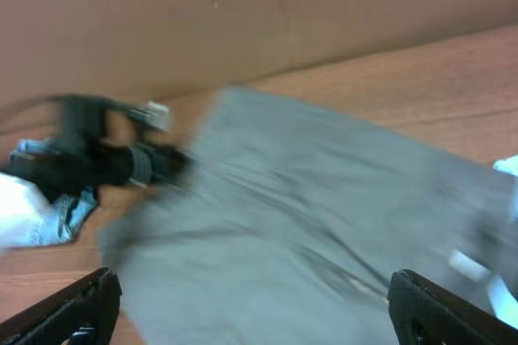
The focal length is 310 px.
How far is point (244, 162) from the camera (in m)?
0.584
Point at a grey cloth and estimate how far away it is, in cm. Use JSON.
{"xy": [320, 204], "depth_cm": 50.6}
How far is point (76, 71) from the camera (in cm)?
62.1
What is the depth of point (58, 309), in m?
0.067
